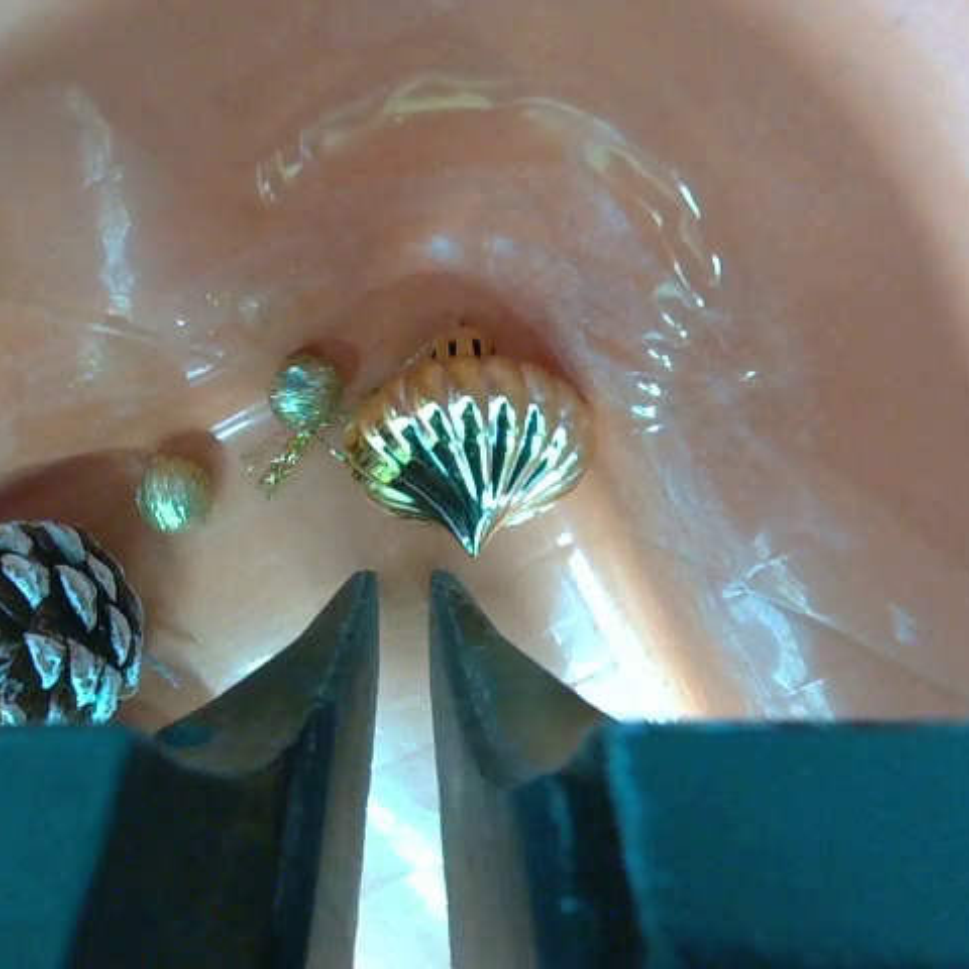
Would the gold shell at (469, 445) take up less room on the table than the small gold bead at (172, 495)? no
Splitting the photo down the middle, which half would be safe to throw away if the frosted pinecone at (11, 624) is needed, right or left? right
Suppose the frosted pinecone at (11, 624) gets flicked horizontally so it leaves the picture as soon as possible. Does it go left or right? left
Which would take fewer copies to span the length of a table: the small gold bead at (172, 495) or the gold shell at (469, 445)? the gold shell
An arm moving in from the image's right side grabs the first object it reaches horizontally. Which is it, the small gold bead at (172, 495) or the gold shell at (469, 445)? the gold shell
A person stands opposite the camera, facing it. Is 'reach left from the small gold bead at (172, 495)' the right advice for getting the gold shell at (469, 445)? yes
